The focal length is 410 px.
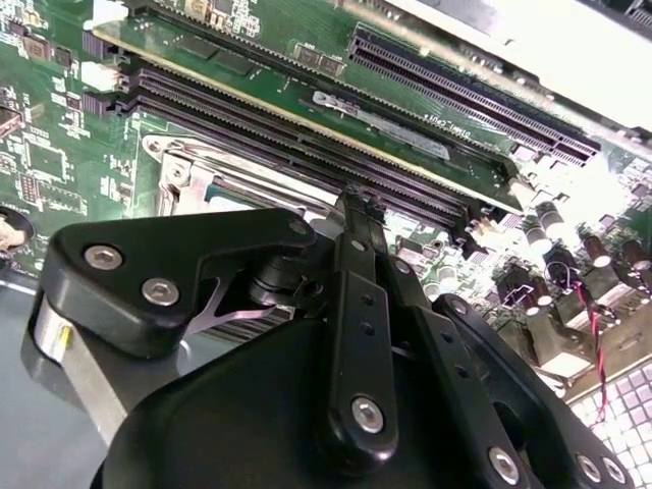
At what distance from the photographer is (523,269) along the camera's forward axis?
18.0cm

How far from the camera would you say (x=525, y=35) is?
62 mm

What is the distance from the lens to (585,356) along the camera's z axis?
17.5 centimetres

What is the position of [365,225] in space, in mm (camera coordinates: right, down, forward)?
(14, -6, 136)

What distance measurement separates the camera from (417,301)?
0.108m

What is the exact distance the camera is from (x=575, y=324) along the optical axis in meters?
0.179

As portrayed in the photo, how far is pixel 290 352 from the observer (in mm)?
76

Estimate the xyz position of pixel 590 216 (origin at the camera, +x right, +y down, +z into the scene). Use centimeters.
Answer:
(10.7, -1.0, 16.0)

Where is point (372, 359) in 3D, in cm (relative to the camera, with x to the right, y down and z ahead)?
(0.9, 2.1, 7.3)

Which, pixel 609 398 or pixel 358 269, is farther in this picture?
pixel 609 398

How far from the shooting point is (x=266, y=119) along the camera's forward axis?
0.145 metres

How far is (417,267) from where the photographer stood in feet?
0.614

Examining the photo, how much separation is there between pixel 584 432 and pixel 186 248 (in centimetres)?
9.3

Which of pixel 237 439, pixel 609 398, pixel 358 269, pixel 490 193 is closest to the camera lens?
pixel 237 439

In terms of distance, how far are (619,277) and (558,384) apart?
0.057 meters

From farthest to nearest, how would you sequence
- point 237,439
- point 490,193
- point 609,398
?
point 609,398
point 490,193
point 237,439

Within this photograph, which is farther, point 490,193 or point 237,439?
point 490,193

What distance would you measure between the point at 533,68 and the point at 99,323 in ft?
0.273

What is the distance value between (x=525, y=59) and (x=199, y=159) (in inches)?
4.98

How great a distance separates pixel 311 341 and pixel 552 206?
0.415ft

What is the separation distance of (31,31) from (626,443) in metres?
0.267

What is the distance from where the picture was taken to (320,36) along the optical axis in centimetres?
12.9

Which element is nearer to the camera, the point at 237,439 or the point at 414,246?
the point at 237,439
